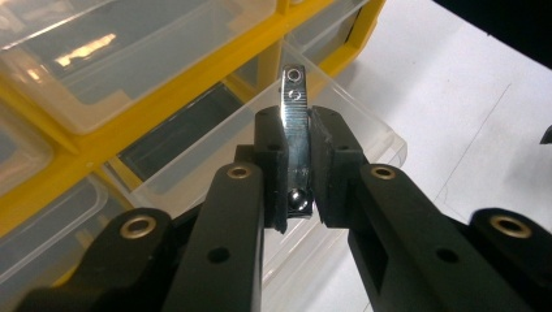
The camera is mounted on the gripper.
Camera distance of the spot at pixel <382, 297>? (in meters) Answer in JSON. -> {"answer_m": 0.067}
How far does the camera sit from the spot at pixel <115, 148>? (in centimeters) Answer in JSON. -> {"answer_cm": 12.0}
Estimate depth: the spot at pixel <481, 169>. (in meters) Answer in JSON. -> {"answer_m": 0.271}
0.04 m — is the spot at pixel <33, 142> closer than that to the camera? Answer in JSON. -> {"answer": false}
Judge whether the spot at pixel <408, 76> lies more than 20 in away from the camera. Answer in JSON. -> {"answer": false}
